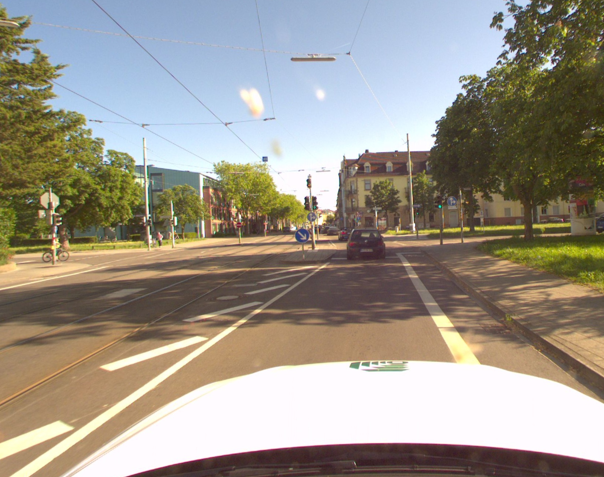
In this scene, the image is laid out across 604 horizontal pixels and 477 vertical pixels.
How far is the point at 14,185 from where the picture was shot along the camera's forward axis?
22224 mm

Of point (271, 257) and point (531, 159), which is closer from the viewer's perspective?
point (531, 159)

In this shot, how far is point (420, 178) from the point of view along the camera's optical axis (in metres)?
57.2

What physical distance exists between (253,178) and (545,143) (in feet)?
247

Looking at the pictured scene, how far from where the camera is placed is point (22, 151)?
62.9ft

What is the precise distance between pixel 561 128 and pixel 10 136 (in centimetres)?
2303

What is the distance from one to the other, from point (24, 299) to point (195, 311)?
5680 mm

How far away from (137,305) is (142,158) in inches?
1491

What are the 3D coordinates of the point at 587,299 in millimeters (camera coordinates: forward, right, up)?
(5327, 4842, -1043)

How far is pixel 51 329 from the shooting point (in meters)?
6.80

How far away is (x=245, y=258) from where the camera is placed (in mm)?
19029

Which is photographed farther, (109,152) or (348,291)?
(109,152)

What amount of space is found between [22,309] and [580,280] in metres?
11.7

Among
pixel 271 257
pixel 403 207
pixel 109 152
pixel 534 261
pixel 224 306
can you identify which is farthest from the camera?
pixel 403 207

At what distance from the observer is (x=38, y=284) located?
1438 centimetres

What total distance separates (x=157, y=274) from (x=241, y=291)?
20.1 ft

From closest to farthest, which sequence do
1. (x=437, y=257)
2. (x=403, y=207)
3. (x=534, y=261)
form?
(x=534, y=261) < (x=437, y=257) < (x=403, y=207)

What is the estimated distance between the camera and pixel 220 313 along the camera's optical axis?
6831 millimetres

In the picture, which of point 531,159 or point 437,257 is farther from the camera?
point 437,257

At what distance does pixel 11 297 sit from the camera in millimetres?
11066

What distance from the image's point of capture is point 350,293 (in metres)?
8.00

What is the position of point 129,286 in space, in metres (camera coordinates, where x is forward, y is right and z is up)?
(11.28, -4.63, -1.29)

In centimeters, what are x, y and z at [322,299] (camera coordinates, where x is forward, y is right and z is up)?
(755, 48, -125)
